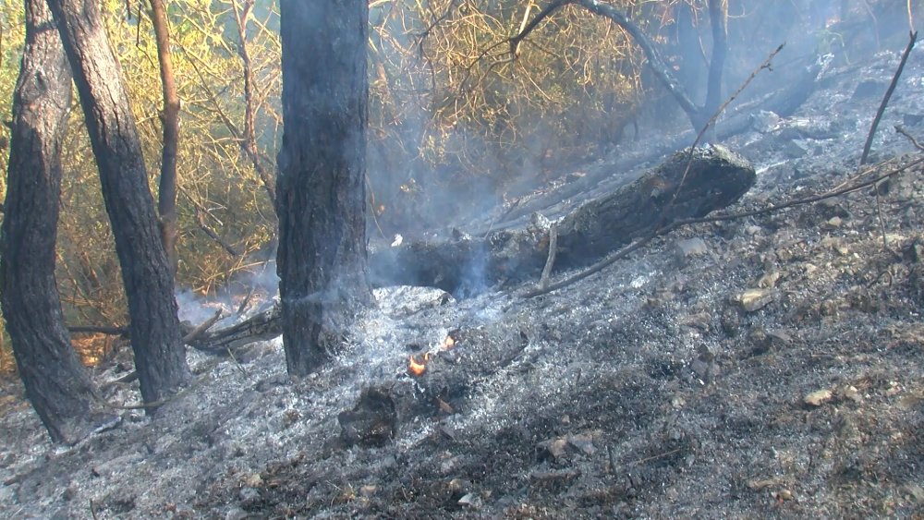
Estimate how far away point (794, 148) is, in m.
7.020
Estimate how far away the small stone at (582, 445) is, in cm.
254.1
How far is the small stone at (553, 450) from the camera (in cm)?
254.9
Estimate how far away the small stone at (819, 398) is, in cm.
240.0
